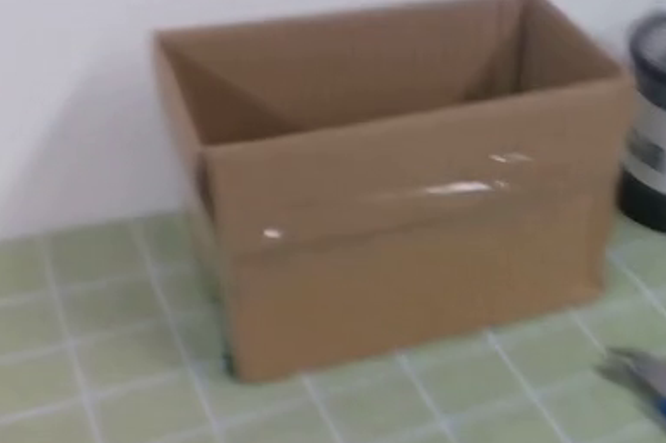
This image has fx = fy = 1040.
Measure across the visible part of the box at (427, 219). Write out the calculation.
Physical span ~ 16.6 cm
Opposite edges: (376, 9), (455, 334)
Apparent span = sqrt((455 - 376)**2 + (334 - 9)**2) = 334 px
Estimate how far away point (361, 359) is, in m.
0.519
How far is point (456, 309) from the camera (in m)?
0.519
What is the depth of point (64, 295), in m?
0.553
